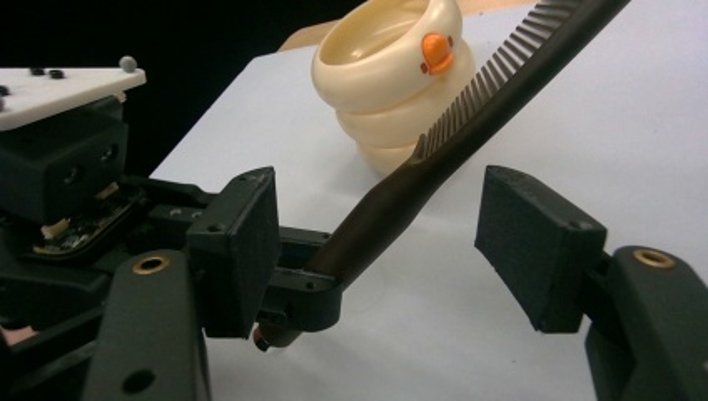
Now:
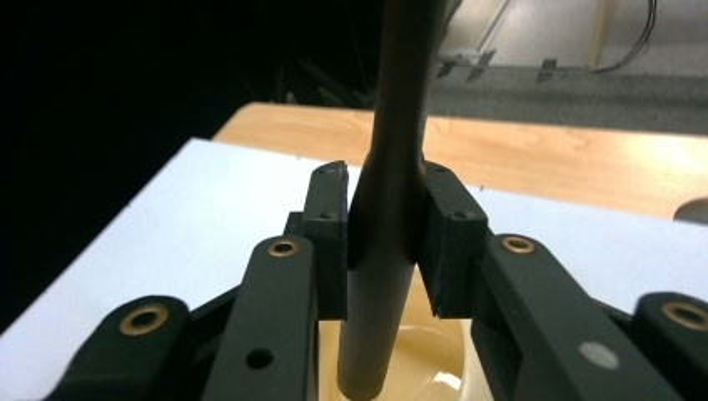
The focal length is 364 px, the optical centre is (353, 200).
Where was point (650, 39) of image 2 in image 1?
out of view
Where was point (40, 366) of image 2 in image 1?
hidden
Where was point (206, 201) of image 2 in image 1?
[268, 87]
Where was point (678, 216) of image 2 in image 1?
out of view
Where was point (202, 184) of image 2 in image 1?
[265, 79]
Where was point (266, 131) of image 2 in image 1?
[312, 41]
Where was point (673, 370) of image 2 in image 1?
on the gripper
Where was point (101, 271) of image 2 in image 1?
[195, 146]
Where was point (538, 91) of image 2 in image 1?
hidden
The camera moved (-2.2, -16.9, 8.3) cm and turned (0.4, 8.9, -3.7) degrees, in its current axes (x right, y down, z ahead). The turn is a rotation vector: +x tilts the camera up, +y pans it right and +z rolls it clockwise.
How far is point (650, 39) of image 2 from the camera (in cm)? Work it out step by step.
Same point in image 1: out of view, so can't triangulate
Depth ≈ 128.6 cm
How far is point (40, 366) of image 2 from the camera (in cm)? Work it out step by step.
Same point in image 1: hidden, so can't triangulate
Depth ≈ 33.6 cm
